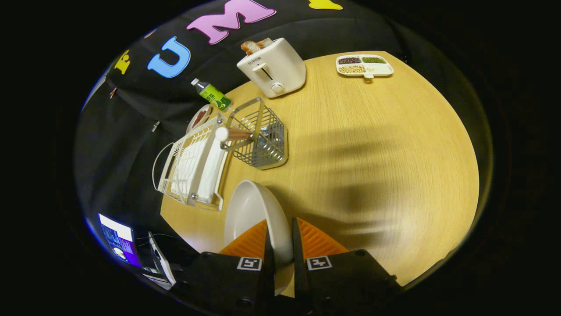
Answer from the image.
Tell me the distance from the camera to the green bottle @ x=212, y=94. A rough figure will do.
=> Maybe 42 cm.
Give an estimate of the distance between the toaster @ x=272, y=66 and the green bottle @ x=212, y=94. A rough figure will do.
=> Roughly 29 cm.
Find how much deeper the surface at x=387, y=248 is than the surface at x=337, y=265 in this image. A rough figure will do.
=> Approximately 6 cm.
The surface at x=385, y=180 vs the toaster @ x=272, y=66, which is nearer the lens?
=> It looks like the surface at x=385, y=180 is nearer.
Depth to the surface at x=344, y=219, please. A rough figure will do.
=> Roughly 16 cm from the viewpoint.
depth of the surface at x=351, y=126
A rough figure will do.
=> It's about 22 cm away.
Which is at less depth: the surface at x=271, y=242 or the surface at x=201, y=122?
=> The surface at x=271, y=242 is nearer the lens.
